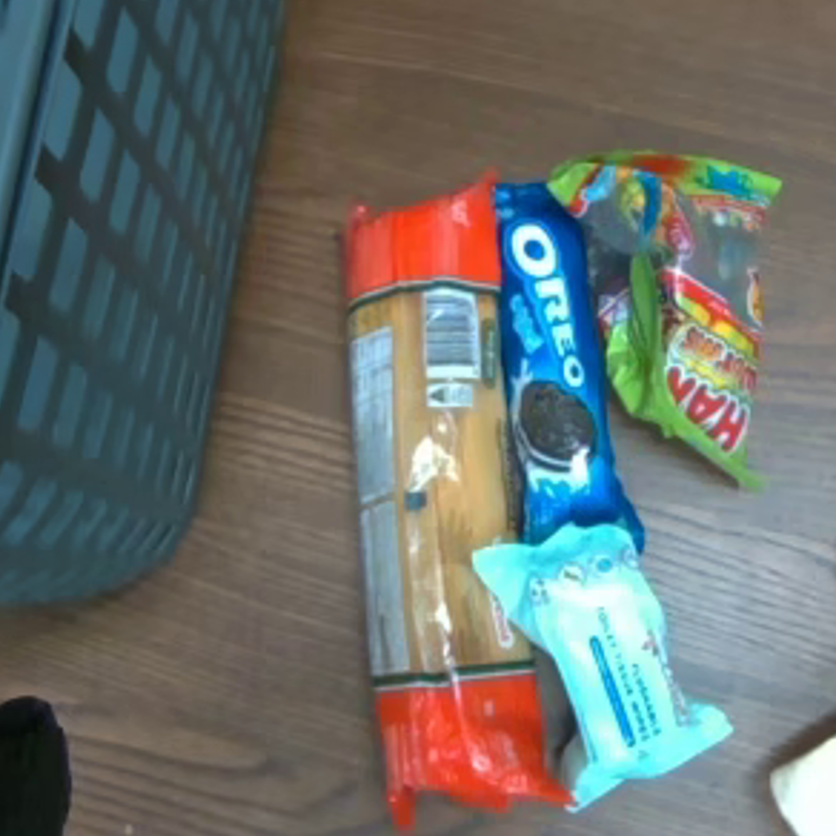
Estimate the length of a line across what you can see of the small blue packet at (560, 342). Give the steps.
Actual span ≈ 17.3 cm
Opposite edges: (541, 184), (582, 526)
Span in pixels = √((582 - 541)² + (526 - 184)²) = 344 px
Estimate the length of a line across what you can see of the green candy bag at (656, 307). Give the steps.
Actual span ≈ 13.4 cm
Opposite edges: (649, 418), (667, 155)
Span in pixels = √((667 - 649)² + (418 - 155)²) = 264 px
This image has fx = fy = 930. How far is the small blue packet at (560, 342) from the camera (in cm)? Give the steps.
Depth = focal length × actual span / span in pixels = 930 × 17.3 / 344 = 46.8 cm
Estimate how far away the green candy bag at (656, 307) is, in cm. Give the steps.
Depth = focal length × actual span / span in pixels = 930 × 13.4 / 264 = 47.2 cm
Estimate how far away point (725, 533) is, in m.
0.463
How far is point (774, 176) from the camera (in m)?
0.515
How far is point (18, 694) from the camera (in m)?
0.439
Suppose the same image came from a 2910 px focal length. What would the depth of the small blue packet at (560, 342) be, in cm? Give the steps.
Depth = focal length × actual span / span in pixels = 2910 × 17.3 / 344 = 146.3 cm
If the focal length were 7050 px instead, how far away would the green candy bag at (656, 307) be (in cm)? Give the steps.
Depth = focal length × actual span / span in pixels = 7050 × 13.4 / 264 = 357.8 cm
